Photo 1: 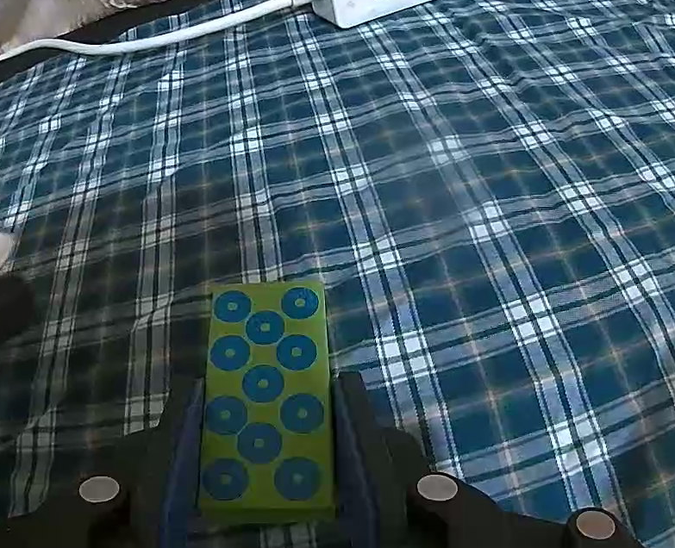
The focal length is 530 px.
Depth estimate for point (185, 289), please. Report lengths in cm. 17.2 cm
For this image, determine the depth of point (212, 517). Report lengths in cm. 10.5 cm
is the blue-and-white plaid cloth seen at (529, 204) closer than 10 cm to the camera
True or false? false
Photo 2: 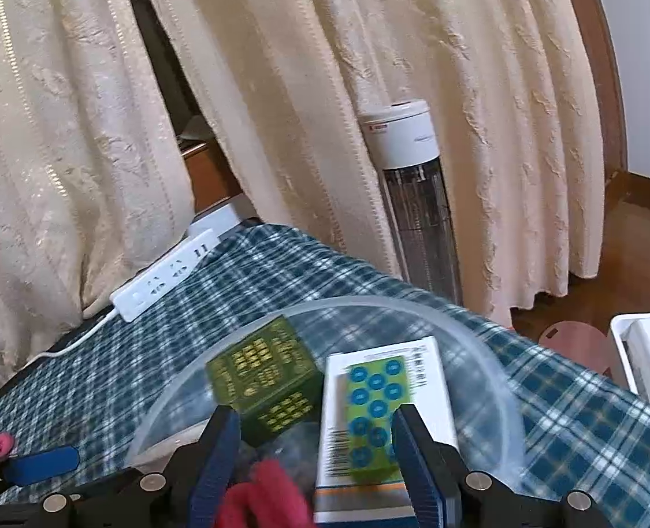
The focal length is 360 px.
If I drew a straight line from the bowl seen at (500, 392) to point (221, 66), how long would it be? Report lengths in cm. 58.3 cm
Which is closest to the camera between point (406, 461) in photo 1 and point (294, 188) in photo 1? point (406, 461) in photo 1
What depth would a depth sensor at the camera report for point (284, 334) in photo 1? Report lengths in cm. 12.5 cm
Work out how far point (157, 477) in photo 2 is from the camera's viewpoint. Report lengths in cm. 6.9 cm
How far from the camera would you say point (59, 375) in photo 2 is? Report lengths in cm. 38.9 cm
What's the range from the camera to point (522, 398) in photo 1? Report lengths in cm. 13.2 cm
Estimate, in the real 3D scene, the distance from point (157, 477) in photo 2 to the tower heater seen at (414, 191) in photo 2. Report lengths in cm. 57.7 cm
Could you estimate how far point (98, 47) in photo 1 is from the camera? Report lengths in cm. 29.1 cm
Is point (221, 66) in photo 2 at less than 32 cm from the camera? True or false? false
